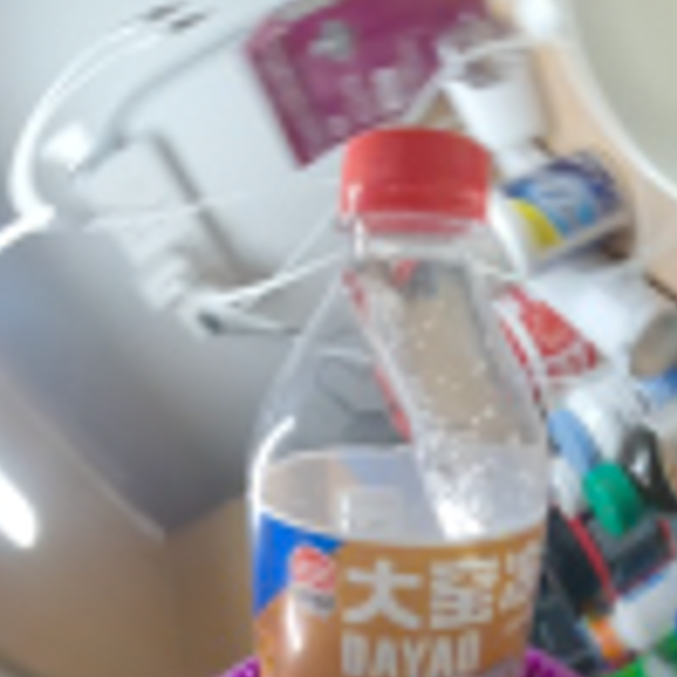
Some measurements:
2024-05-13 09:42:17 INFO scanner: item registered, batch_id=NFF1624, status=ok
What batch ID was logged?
NFF1624

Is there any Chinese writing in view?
Yes, on the label.

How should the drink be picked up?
Grip it gently around the body and keep it upright, without squeezing the thin plastic too hard.

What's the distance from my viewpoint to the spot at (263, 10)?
~493 mm

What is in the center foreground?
It is a clear plastic drink bottle with a red cap.

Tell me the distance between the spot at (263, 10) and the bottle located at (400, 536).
~538 mm

